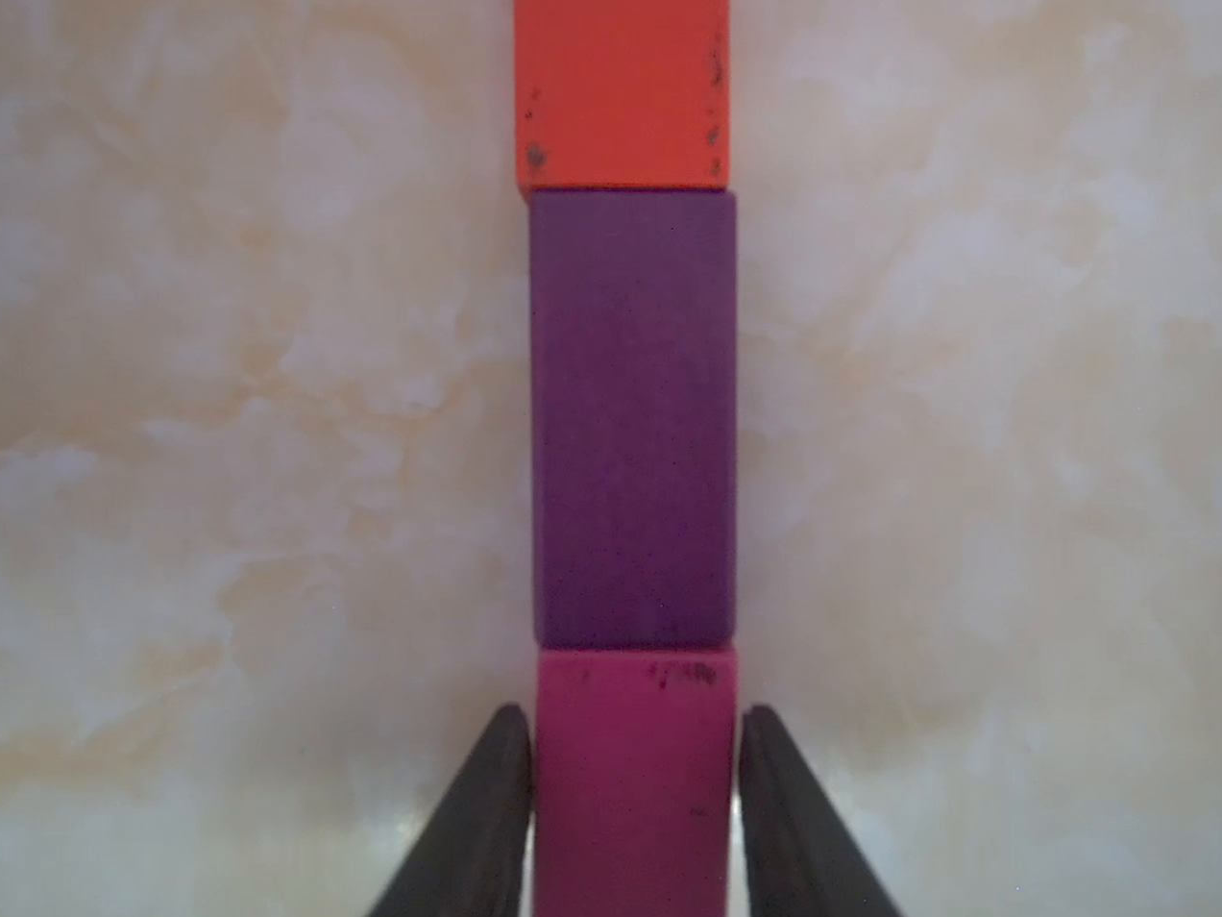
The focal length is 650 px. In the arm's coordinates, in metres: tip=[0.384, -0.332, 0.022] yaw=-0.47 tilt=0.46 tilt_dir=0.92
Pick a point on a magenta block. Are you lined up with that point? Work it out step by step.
Magenta block: at (631, 808)
Spot straight below the gripper: (635, 737)
Error right in the image ≈ -0.002 m
Error up in the image ≈ -0.005 m
Image right, in the arm's axes = (cos(yaw), sin(yaw)) = (cos(-0.47), sin(-0.47)) = (0.892, -0.453)
Image up, in the arm's axes = (-sin(yaw), cos(yaw)) = (0.453, 0.892)
Move = error right · image right + error up · image up = -0.002 · (0.892, -0.453) + (-0.005) · (0.453, 0.892) = (-0.004, -0.004) m
Target = tip + move = (0.384, -0.332) + (-0.004, -0.004) = (0.380, -0.336) m
Distance to move = √((-0.004)² + (-0.004)²) = 0.006 m
Lined up (within 0.02 m)? 0.006 < 0.02, so yes
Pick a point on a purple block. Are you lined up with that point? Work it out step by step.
Purple block: at (631, 419)
Spot straight below the gripper: (635, 737)
Error right in the image ≈ -0.001 m
Error up in the image ≈ 0.044 m
Image right, in the arm's axes = (cos(yaw), sin(yaw)) = (cos(-0.47), sin(-0.47)) = (0.892, -0.453)
Image up, in the arm's axes = (-sin(yaw), cos(yaw)) = (0.453, 0.892)
Move = error right · image right + error up · image up = -0.001 · (0.892, -0.453) + 0.044 · (0.453, 0.892) = (0.019, 0.040) m
Target = tip + move = (0.384, -0.332) + (0.019, 0.040) = (0.403, -0.292) m
Distance to move = √(0.019² + 0.040²) = 0.044 m
Lined up (within 0.02 m)? 0.044 ≥ 0.02, so no
